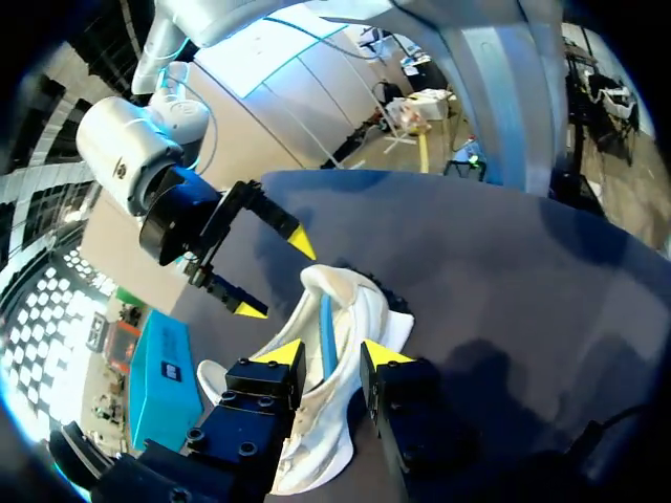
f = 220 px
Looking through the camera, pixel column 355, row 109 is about 2.153 metres away.
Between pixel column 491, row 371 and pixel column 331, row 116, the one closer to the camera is pixel column 491, row 371.
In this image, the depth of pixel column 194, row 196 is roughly 0.152 metres.
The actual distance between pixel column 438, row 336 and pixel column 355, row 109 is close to 2.652 metres.
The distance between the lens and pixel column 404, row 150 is 1.720 metres.
